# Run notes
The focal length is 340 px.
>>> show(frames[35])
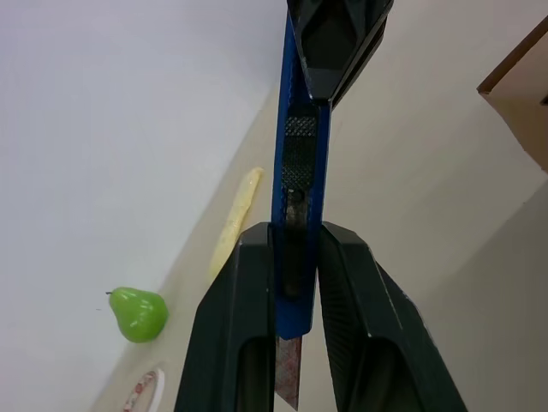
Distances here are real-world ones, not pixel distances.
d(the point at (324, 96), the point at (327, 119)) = 0.007 meters
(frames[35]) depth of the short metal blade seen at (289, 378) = 0.107 meters
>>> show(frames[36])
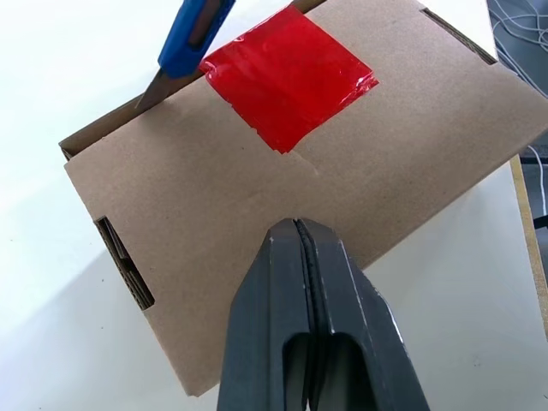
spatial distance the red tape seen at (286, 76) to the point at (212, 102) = 0.031 meters
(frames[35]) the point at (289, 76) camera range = 0.082 meters
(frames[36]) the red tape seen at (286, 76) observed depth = 0.131 meters
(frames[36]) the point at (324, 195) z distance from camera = 0.110 meters
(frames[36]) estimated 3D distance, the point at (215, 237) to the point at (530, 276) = 0.155 meters
